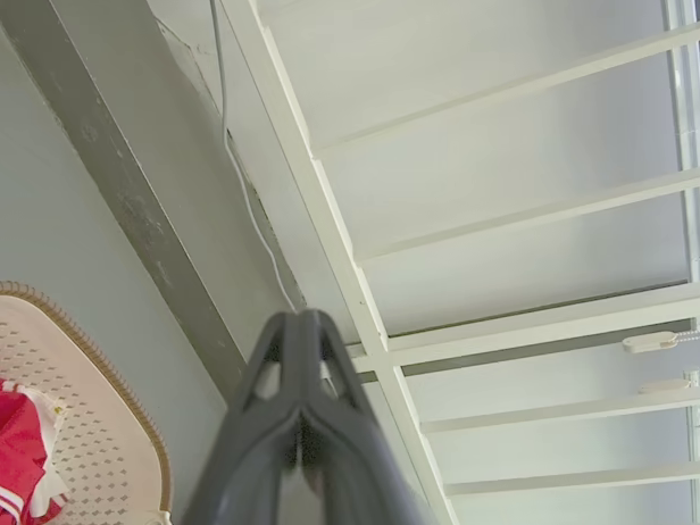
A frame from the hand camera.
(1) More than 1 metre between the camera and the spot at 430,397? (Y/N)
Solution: Y.
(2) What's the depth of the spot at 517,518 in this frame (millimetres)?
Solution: 1254 millimetres.
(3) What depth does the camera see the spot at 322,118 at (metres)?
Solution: 1.031 metres.
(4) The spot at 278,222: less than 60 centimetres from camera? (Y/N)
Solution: N.
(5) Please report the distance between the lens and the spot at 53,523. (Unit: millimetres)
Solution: 501 millimetres.
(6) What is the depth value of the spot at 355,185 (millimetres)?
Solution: 1085 millimetres.
